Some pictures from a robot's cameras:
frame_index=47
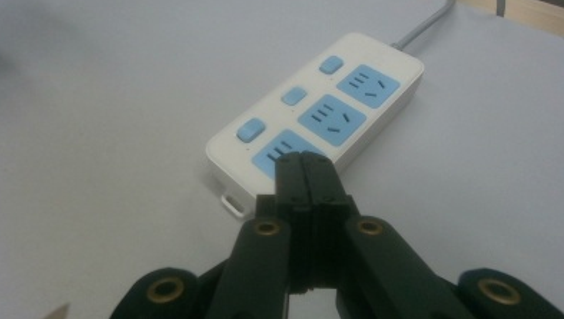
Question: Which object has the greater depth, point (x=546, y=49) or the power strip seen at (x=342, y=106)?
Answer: point (x=546, y=49)

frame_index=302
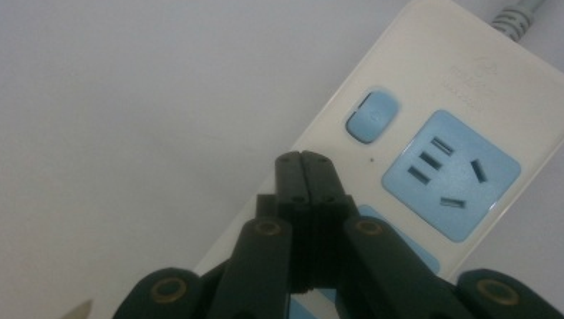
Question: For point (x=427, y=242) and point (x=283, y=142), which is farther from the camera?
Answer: point (x=283, y=142)

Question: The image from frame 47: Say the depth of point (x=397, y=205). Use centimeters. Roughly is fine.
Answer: roughly 21 centimeters

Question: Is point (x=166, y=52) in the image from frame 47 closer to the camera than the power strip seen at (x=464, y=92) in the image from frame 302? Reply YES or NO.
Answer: NO

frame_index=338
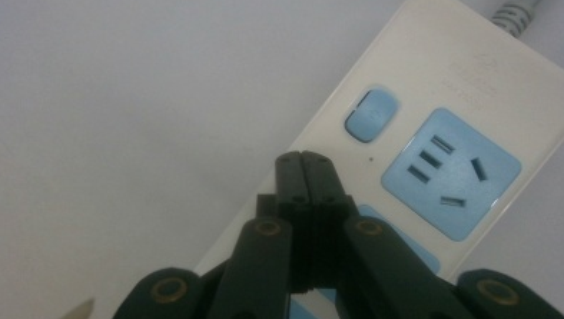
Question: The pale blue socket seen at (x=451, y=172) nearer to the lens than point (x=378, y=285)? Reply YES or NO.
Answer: NO

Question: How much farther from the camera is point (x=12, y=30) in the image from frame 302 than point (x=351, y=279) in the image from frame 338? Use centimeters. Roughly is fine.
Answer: 9 centimeters

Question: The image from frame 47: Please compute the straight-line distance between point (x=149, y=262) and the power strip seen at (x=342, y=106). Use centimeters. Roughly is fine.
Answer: roughly 16 centimeters

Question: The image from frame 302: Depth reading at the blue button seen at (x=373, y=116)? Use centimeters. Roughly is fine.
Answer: roughly 11 centimeters

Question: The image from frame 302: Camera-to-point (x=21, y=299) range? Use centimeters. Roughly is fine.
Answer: roughly 15 centimeters

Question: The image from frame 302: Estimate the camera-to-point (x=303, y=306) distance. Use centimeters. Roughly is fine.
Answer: roughly 11 centimeters

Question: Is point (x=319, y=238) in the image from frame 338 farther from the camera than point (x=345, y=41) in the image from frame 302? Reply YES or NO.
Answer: NO

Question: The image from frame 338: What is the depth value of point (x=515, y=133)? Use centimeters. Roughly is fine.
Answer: roughly 11 centimeters

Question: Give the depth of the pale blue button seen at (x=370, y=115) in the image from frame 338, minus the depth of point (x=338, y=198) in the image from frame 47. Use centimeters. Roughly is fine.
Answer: 3 centimeters

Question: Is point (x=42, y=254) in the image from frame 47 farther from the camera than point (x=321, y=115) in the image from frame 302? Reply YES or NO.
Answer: YES

